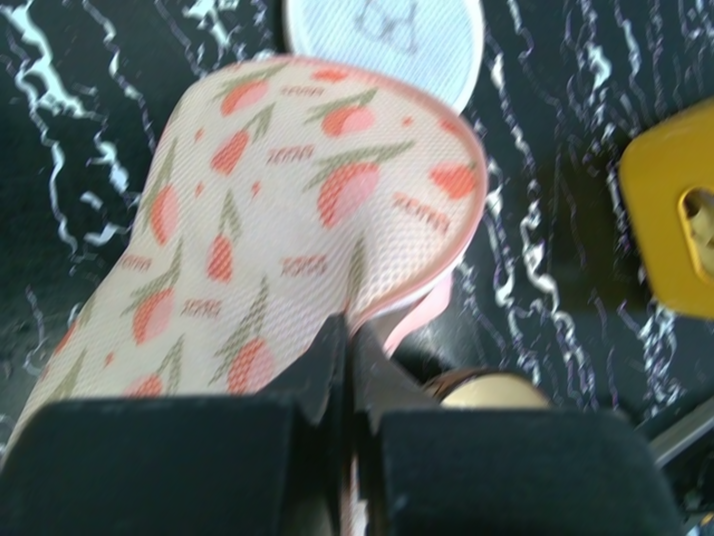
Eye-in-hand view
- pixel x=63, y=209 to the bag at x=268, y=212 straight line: 5.6 inches.
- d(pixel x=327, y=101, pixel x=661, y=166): 12.6 inches.
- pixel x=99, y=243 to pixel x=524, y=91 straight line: 13.7 inches.
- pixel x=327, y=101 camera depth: 7.9 inches.
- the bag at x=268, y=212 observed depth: 7.1 inches.
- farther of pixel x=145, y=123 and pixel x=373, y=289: Pixel x=145, y=123.
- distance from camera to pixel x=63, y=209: 9.5 inches.
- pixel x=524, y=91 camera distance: 14.7 inches.
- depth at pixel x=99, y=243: 9.8 inches.
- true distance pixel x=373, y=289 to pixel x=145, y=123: 8.0 inches.
